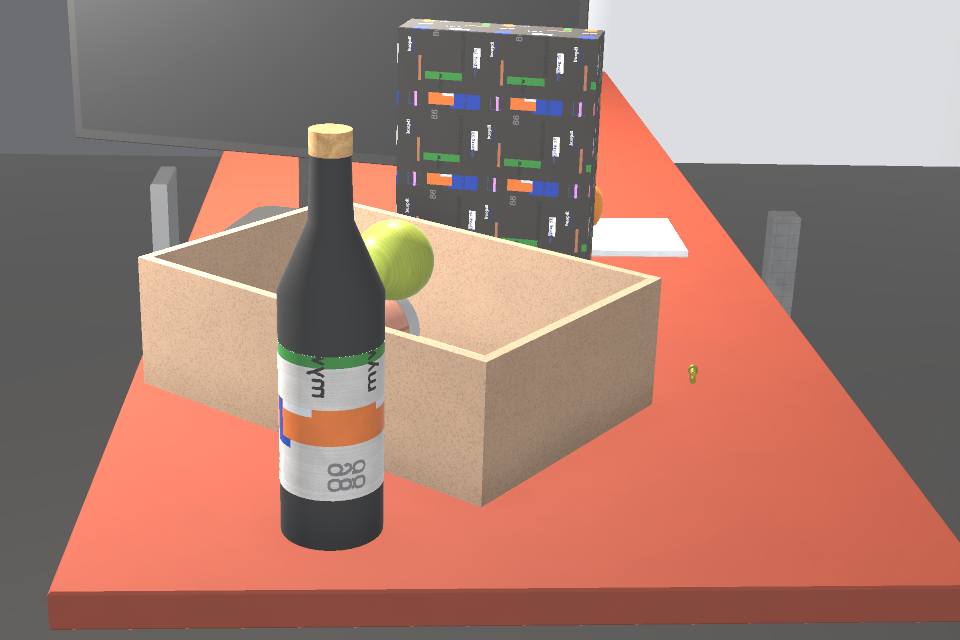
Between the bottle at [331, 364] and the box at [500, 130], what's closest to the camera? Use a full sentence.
Out of the bottle at [331, 364] and the box at [500, 130], closest to the camera is the bottle.
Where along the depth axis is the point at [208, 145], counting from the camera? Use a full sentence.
Along the camera's viewing axis, the point at [208, 145] is 1.77 m out.
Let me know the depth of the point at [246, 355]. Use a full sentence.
By my estimate, the point at [246, 355] is 1.26 m from the camera.
